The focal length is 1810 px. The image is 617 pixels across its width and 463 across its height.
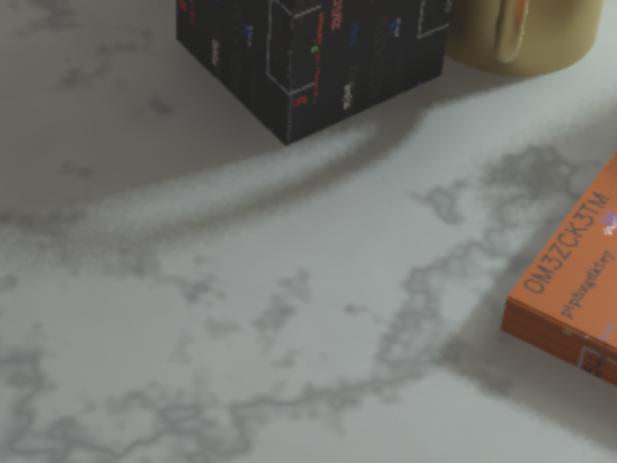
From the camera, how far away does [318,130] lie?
0.673 metres

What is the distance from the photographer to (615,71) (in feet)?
2.324

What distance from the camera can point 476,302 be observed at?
24.39 inches

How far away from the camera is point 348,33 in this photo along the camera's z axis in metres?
0.647

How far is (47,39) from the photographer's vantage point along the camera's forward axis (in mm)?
702

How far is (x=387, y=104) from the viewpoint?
0.687 meters
